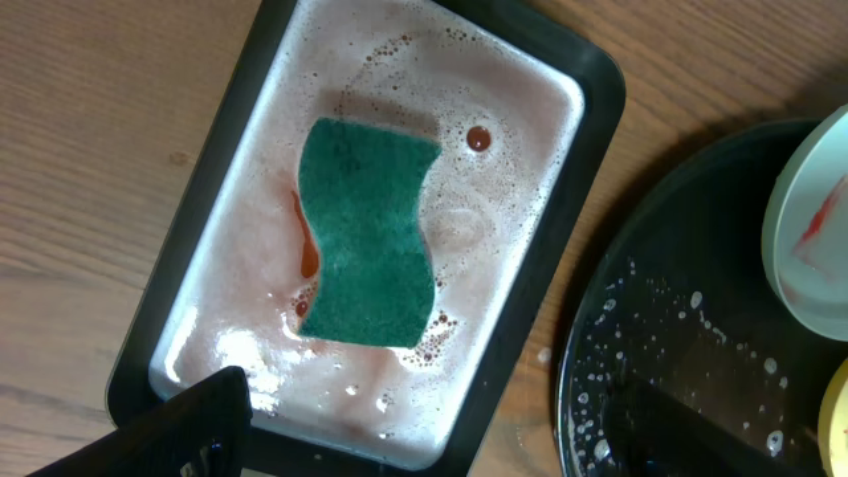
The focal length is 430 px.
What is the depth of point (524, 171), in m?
0.265
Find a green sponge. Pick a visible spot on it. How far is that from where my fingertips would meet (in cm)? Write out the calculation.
Where the fingertips would meet: at (422, 391), depth ≈ 9.5 cm
Green sponge: at (366, 163), depth ≈ 22.2 cm
Ahead = object depth - fingertip depth = 22.2 - 9.5 = 12.7 cm
Right of the fingertips ≈ -3.0 cm
Down from the fingertips ≈ -7.3 cm
Straight-line distance = √(ahead² + right² + down²) = √(12.7² + (-3.0)² + (-7.3)²) = 15.0 cm
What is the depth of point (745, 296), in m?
0.308
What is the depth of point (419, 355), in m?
0.263
